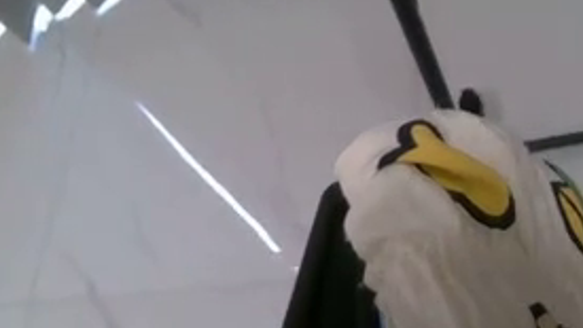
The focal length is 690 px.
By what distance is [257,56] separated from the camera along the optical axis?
1.423m

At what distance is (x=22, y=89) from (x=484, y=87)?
3.471ft

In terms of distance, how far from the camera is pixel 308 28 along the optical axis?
4.610ft

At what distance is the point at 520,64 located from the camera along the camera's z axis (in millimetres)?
1209

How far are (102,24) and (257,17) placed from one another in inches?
15.92

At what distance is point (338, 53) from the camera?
1.348 metres

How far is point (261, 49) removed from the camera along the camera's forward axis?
1424 millimetres

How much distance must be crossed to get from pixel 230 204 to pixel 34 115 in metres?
0.593

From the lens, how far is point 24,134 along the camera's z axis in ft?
5.169

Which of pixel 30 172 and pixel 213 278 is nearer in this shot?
pixel 213 278

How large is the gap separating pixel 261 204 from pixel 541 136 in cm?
49.6

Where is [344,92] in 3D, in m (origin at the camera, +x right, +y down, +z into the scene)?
(0.100, -0.133, 1.300)

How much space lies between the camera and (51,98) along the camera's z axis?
159.8cm

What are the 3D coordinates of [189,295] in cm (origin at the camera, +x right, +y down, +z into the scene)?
(-17.9, 23.5, 122.1)

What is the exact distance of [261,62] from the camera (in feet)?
4.624

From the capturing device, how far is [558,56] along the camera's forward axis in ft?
3.902

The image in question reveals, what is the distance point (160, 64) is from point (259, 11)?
244mm

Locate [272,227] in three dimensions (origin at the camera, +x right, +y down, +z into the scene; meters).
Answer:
(-0.032, 0.114, 1.223)

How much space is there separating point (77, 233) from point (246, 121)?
408 millimetres
